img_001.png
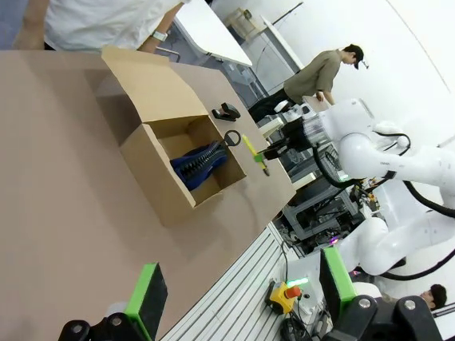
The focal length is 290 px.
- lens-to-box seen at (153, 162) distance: 0.51 m
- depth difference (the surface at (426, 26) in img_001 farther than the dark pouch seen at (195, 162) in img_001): 2.42 m
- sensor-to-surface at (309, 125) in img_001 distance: 0.75 m
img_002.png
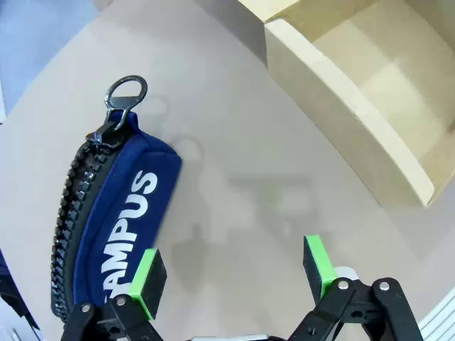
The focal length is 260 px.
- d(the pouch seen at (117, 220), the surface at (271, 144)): 0.16 m
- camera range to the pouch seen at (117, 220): 0.21 m
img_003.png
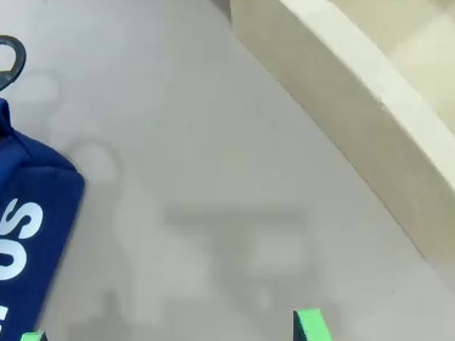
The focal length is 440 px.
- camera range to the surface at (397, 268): 0.25 m
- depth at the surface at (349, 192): 0.25 m
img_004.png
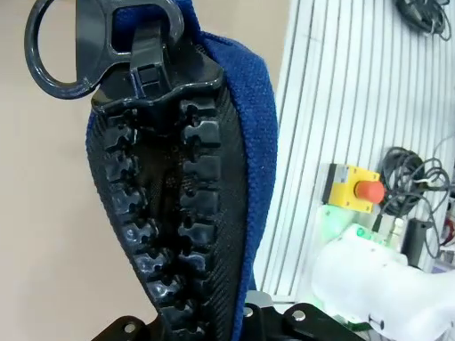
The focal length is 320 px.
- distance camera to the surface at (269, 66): 0.38 m
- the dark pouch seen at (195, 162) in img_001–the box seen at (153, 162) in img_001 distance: 0.08 m
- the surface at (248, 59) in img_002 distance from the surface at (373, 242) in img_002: 0.24 m
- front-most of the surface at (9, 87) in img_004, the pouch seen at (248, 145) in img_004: the pouch seen at (248, 145) in img_004
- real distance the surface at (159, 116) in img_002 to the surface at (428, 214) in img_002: 0.32 m
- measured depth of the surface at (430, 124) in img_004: 0.66 m
